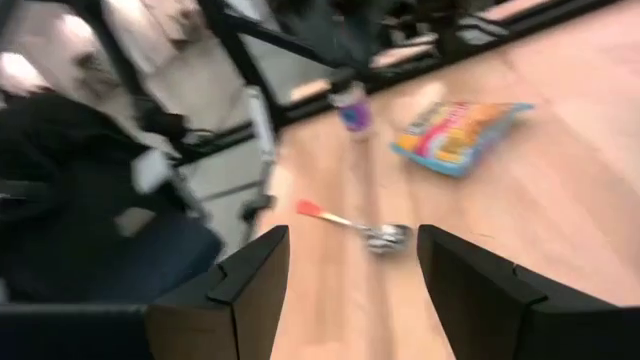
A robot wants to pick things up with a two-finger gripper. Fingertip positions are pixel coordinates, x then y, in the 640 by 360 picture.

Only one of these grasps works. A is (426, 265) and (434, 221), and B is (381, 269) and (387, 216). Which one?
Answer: B

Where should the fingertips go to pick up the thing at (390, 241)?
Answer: [[382, 263], [392, 222]]

